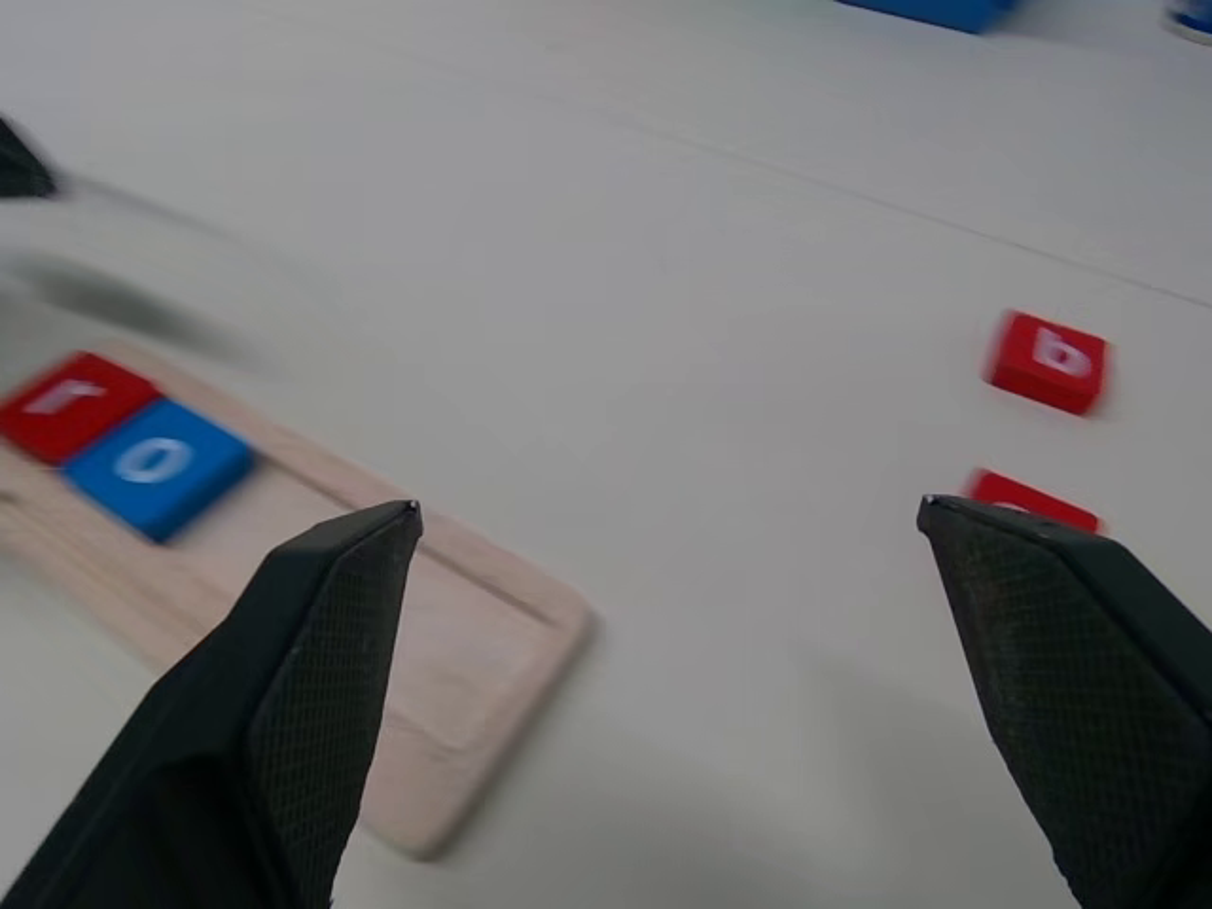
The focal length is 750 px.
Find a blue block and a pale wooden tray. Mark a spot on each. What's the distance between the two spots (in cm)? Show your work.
Blue block: at (165, 463), depth ~ 17.5 cm
Pale wooden tray: at (489, 629), depth ~ 16.1 cm
Gap in the image plane ~ 8.7 cm
Depth gap = 17.5 - 16.1 = 1.4 cm
Total distance = sqrt(gap in the image plane**2 + depth gap**2) = sqrt(8.7**2 + 1.4**2) = 8.8 cm
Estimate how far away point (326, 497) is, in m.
0.176
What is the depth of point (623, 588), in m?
0.175
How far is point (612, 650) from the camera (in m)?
0.165
